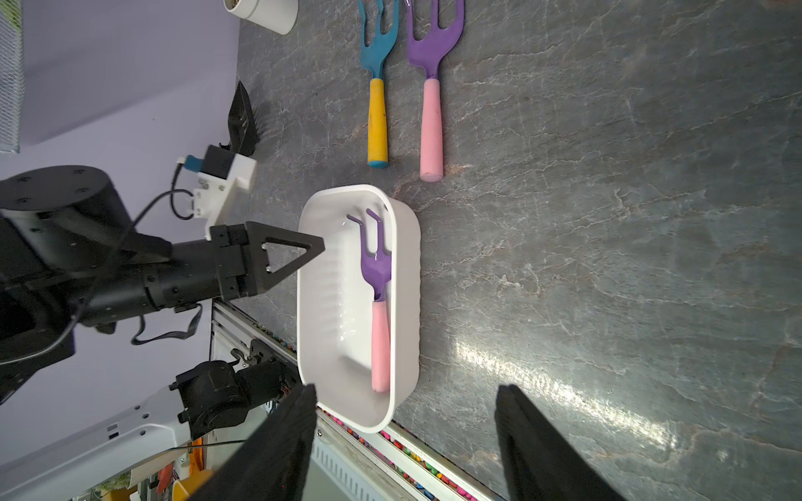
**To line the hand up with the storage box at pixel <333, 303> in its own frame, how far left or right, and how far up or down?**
Left 9.9 cm and down 15.6 cm.

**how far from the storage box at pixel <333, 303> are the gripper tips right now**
About 31.2 cm.

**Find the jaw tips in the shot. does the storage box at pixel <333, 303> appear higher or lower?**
Higher.

